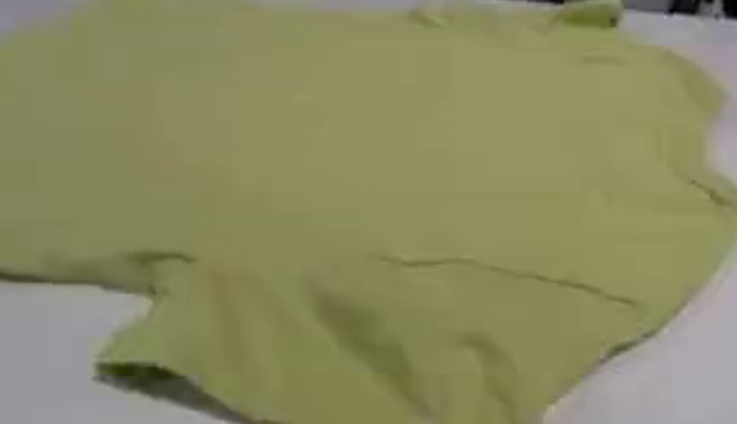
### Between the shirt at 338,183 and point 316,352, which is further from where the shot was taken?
the shirt at 338,183

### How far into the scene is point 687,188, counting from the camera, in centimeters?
36.5 centimeters

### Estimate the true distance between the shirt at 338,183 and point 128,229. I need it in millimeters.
99 millimeters

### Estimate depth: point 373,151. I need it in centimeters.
41.7 centimeters

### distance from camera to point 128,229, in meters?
0.351 meters

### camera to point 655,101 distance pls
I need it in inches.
18.5 inches

